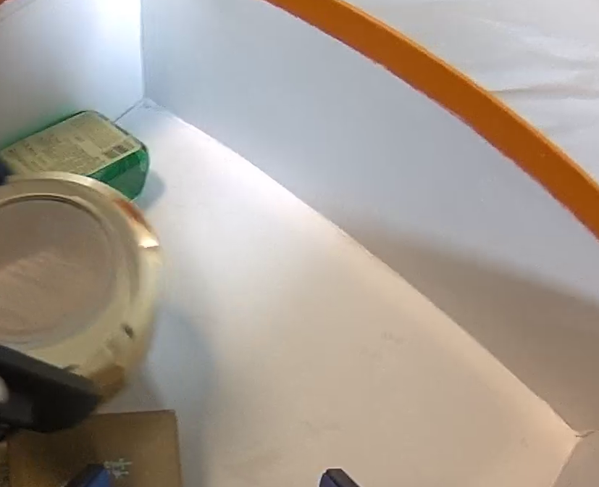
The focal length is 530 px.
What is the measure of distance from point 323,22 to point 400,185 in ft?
0.22

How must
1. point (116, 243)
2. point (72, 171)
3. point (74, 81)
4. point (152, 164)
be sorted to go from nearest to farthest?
point (116, 243)
point (72, 171)
point (74, 81)
point (152, 164)

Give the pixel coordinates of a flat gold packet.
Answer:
[146,478]

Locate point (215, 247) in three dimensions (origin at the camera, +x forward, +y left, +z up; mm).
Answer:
(238, 37, -2)

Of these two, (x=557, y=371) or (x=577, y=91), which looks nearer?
(x=557, y=371)

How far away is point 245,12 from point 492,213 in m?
0.11

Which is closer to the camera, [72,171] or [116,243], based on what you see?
[116,243]

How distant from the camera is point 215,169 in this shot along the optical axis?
25.9 cm

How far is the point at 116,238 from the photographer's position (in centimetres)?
13.9

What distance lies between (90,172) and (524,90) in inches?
12.27

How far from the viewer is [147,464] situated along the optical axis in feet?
0.51

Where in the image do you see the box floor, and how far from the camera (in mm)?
[371, 355], 228 mm

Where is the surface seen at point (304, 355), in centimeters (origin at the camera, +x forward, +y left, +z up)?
(22.1, -0.2, -4.6)

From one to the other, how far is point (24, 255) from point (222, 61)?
12.4cm

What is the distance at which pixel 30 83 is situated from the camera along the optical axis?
0.653 feet

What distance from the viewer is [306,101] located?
20.5 cm

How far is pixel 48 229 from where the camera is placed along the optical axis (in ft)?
0.44

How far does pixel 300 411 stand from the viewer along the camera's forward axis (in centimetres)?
20.9

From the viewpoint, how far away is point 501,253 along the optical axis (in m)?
0.19
